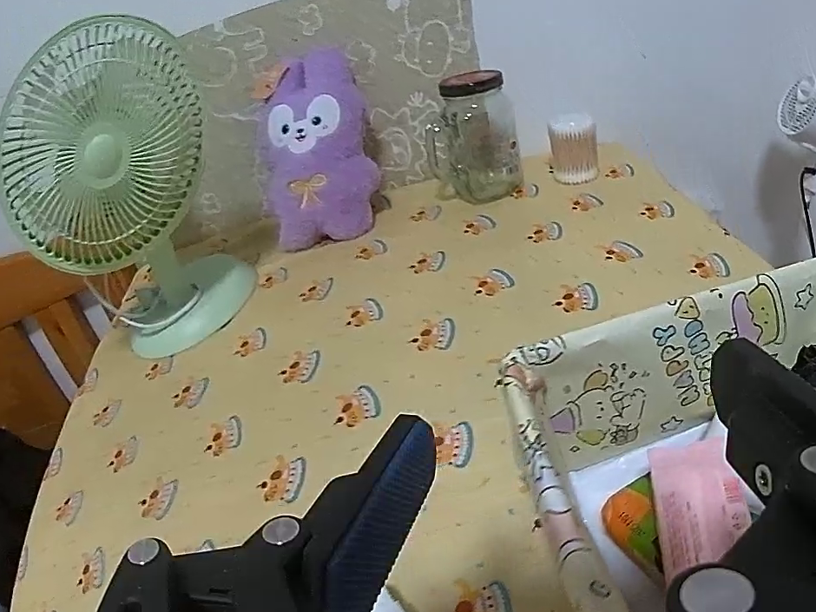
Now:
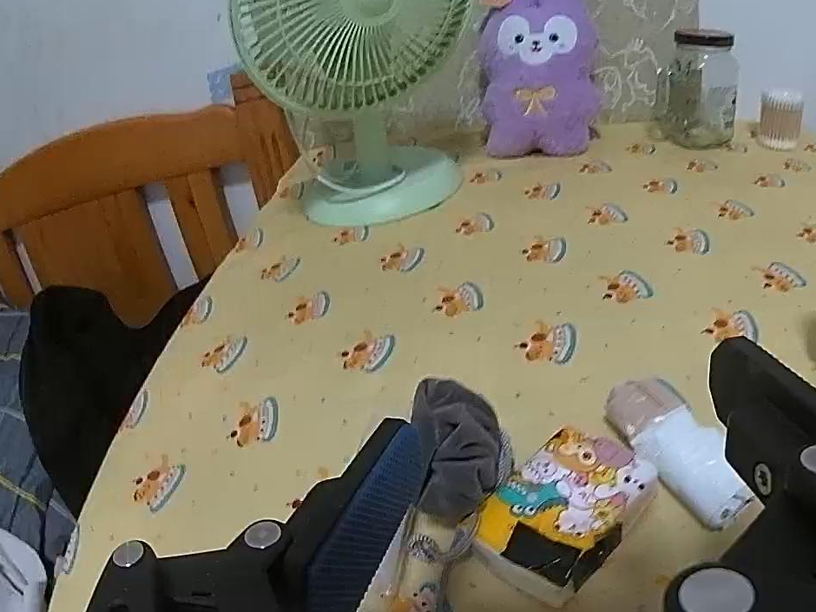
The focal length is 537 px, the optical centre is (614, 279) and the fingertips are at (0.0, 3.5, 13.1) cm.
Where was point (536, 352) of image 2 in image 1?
[272, 491]
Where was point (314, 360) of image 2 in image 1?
[126, 508]
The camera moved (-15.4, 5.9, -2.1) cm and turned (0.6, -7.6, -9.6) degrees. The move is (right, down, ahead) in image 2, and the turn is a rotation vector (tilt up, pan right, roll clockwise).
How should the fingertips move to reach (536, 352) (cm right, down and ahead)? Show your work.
Match in image 1: (272, 491)
Lens distortion: too large to triangulate
Depth ≈ 31.9 cm
Right of the camera = (x - centre x) · depth / focal length = (536 - 614) · 31.9 / 537 = -4.6 cm
Down from the camera = (y - centre y) · depth / focal length = (352 - 279) · 31.9 / 537 = 4.3 cm
Offset = (right, down, depth) - fingertips = (-4.6, 4.3, 31.9) - (0.0, 3.5, 13.1) = (-4.6, 0.8, 18.8) cm
If I closed now, would that point be between the fingertips? no
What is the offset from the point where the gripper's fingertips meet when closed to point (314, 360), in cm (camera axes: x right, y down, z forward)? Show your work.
Match in image 1: (126, 508)
Lens distortion: too large to triangulate
Depth ≈ 30.3 cm
Right of the camera ≈ -19.2 cm
Down from the camera ≈ 5.2 cm
Offset = (right, down, depth) - fingertips = (-19.2, 5.2, 30.3) - (0.0, 3.5, 13.1) = (-19.2, 1.7, 17.2) cm
If I closed now, would that point be between the fingertips? no
